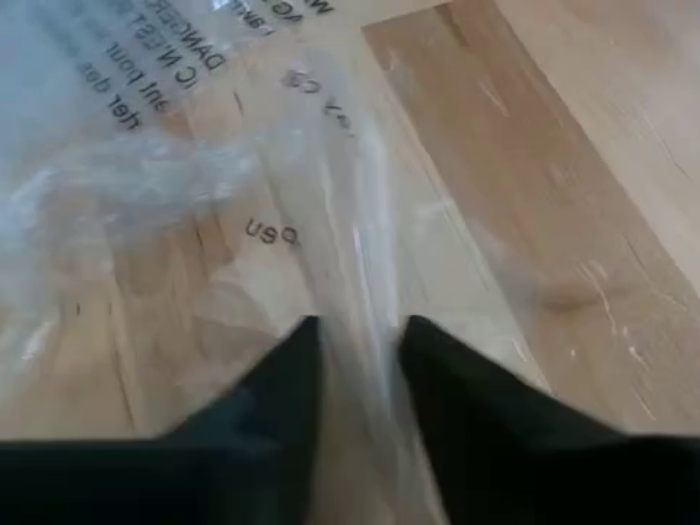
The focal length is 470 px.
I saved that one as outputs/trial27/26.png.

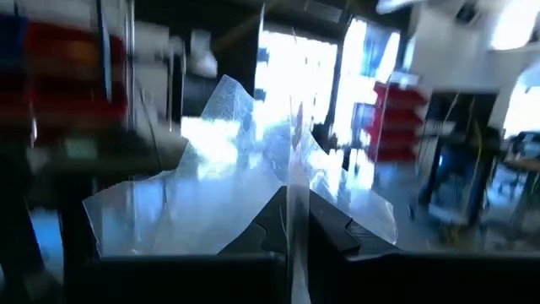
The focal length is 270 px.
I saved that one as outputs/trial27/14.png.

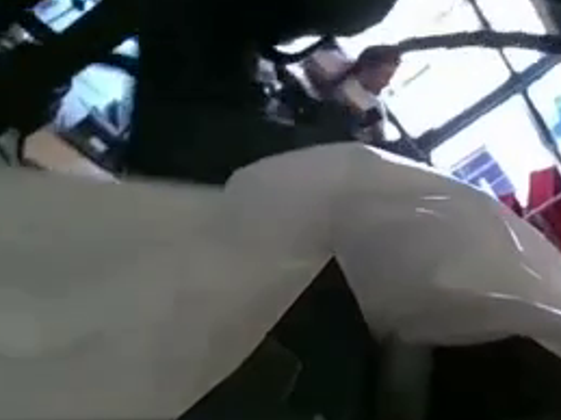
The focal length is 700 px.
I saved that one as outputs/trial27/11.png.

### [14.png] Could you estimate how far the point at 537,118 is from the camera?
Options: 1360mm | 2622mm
2622mm

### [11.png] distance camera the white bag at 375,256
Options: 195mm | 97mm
97mm

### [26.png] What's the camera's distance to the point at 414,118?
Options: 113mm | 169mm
113mm

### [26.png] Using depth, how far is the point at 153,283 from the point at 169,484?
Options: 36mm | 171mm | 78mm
78mm

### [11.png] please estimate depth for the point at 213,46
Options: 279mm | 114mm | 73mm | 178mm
279mm

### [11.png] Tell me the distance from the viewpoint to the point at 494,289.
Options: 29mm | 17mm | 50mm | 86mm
86mm

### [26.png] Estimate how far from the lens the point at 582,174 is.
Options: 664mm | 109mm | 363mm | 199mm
109mm

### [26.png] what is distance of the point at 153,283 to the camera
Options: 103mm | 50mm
103mm

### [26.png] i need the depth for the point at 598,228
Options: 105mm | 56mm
105mm

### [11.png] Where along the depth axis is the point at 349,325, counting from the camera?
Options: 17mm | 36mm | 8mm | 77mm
77mm

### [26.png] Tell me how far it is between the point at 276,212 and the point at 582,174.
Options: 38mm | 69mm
69mm

